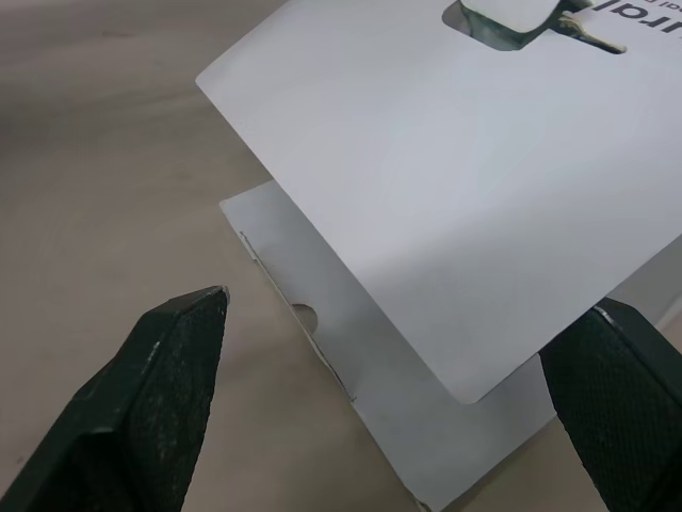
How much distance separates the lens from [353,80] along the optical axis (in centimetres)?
12.1

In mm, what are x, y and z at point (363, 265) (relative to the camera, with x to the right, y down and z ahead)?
(5, 1, 92)

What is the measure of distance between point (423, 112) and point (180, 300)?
0.074m

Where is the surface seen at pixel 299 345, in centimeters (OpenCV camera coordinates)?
(-1.5, 2.9, 14.8)

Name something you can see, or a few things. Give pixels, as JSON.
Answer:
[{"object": "tan table", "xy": [96, 138]}]

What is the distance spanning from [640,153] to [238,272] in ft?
0.450

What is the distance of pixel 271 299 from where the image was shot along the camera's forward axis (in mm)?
162

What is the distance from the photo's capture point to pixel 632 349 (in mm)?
65

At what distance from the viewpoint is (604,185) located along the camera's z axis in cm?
8.3

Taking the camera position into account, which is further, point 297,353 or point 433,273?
point 297,353

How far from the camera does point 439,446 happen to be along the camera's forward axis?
123 mm

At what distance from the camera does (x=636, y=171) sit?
0.082 m

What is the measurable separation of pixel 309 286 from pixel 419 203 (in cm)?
7.8

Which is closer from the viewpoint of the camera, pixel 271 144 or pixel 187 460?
pixel 187 460

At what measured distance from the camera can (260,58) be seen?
0.144 m

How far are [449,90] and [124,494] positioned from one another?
108mm

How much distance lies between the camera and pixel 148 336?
6.8 cm

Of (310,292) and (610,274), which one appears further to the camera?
(310,292)
